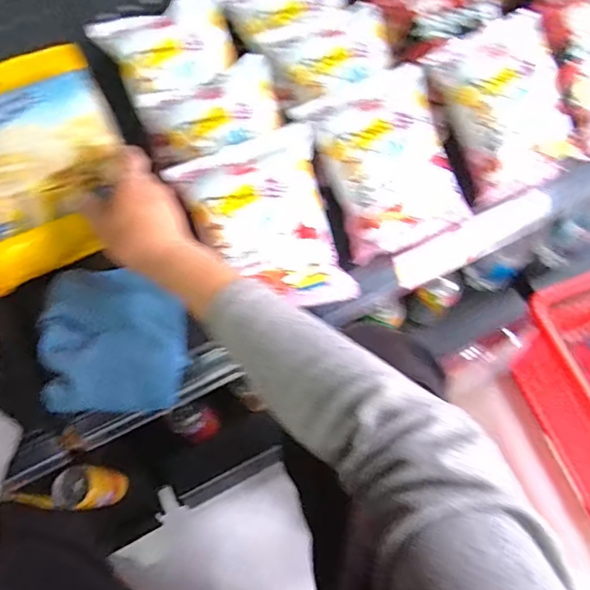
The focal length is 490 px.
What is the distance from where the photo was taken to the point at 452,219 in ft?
1.712

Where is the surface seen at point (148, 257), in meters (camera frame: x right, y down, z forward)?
(-0.119, -0.031, 0.395)

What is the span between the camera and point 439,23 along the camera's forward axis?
1.774 ft

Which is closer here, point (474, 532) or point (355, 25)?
point (474, 532)

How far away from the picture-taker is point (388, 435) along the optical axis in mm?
296

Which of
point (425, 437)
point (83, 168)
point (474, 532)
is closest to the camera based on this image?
point (474, 532)

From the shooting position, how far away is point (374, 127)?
0.486 metres

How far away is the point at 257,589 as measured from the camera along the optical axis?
0.739 m

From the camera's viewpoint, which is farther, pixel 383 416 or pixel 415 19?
pixel 415 19

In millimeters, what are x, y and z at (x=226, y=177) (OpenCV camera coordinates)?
(-67, -115, 475)

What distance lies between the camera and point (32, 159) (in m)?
0.487

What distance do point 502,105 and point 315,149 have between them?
0.201 metres

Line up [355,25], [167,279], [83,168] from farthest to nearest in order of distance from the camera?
[355,25] → [83,168] → [167,279]

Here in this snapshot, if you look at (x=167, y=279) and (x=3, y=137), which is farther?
(x=3, y=137)

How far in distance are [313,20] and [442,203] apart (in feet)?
0.830

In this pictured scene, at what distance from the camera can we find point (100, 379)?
459mm

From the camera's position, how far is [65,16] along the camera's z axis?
49.5 cm

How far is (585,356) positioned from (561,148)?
42.5 centimetres

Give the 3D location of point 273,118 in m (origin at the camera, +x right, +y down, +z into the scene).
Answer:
(-0.022, -0.183, 0.506)

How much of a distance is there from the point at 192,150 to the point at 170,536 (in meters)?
0.615

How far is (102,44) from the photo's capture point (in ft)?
1.730

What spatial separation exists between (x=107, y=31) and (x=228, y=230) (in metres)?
0.267

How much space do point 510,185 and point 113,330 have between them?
450mm
